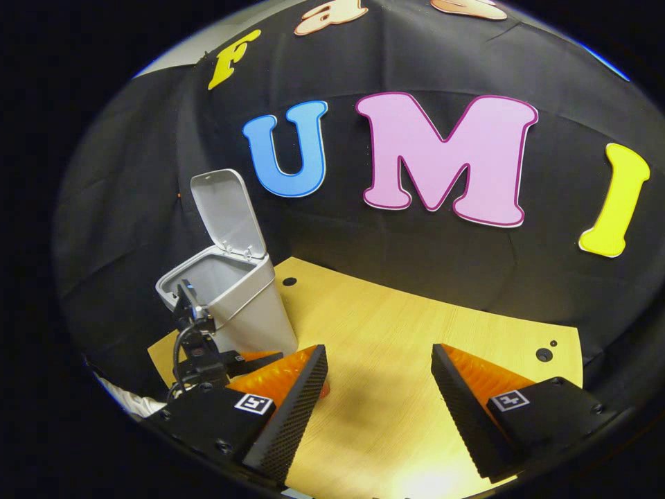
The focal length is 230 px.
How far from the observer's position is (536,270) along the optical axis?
13.81 inches

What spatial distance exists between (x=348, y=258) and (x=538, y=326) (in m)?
0.675

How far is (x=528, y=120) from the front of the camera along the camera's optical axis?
0.211 metres

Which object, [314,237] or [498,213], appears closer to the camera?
[498,213]

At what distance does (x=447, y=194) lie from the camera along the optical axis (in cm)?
39.9

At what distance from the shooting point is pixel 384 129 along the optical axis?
0.398 m

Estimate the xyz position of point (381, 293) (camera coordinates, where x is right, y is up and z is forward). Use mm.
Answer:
(154, -160, 681)

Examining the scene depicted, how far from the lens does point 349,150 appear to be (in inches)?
18.76

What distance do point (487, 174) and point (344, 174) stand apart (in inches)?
13.04

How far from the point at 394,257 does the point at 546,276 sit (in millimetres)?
420

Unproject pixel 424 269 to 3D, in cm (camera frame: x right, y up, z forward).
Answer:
(24.6, -6.2, 55.2)

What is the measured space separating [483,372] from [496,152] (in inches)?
16.58

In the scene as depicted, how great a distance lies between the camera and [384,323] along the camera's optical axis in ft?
1.864

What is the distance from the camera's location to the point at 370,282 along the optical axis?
2.386ft

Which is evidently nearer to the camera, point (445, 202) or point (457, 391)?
point (457, 391)

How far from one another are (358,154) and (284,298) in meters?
0.544

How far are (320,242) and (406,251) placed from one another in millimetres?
290

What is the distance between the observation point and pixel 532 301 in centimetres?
39.4

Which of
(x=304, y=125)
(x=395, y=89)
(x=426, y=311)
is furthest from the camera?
(x=426, y=311)

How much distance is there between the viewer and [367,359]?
469 mm

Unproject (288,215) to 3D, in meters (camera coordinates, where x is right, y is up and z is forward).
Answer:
(-0.151, 0.128, 0.733)

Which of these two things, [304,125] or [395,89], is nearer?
[395,89]

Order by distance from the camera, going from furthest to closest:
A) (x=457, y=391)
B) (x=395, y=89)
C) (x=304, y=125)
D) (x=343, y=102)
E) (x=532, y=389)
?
(x=304, y=125)
(x=343, y=102)
(x=395, y=89)
(x=457, y=391)
(x=532, y=389)
